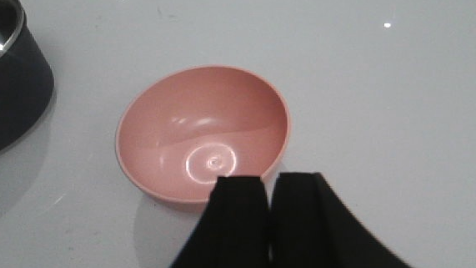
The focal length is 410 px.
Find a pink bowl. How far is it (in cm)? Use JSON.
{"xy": [206, 123], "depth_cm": 37.3}
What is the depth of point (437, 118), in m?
0.390
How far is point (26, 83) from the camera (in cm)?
37.3
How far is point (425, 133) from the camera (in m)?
0.379
